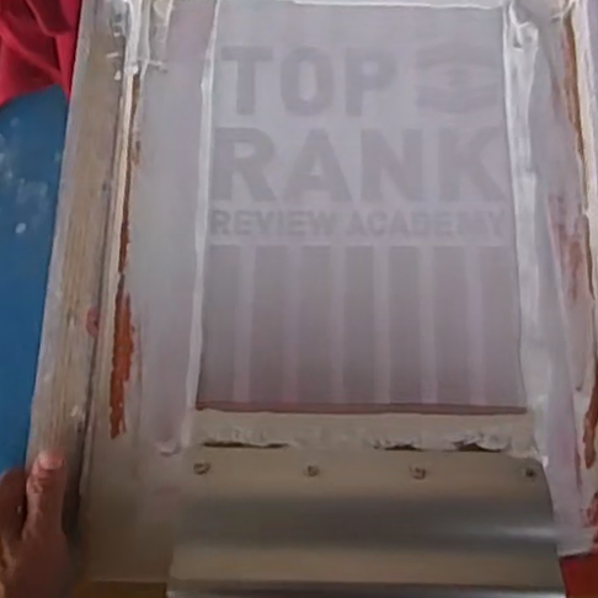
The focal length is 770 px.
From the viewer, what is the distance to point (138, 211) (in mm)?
631

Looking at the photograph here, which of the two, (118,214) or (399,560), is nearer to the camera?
(399,560)

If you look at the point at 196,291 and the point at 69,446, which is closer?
the point at 69,446

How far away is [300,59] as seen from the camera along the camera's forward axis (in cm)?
66.8

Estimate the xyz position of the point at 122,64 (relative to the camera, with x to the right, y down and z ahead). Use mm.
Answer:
(-146, -194, 638)

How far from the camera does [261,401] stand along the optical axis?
58.1 centimetres

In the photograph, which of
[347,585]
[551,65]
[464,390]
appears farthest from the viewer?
[551,65]

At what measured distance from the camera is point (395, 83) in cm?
65.7

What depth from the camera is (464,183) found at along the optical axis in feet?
2.07

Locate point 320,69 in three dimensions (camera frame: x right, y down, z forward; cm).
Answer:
(1.9, -19.7, 66.3)

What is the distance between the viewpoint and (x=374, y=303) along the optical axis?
607mm

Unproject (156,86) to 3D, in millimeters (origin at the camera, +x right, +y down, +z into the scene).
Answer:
(-122, -182, 662)

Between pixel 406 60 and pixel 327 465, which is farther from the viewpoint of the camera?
pixel 406 60

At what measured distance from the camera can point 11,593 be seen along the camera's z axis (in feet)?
1.56

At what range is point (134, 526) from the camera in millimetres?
551

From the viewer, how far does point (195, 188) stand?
2.082 feet

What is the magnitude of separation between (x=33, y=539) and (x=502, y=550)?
30.9cm

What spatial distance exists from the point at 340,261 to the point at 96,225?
0.633 ft

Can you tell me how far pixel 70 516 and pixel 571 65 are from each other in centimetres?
53.9

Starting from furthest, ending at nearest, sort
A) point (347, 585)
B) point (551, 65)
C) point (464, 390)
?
point (551, 65) → point (464, 390) → point (347, 585)

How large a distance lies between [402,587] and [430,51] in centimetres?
43.6

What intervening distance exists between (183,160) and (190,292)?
116 millimetres

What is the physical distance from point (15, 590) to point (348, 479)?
226mm
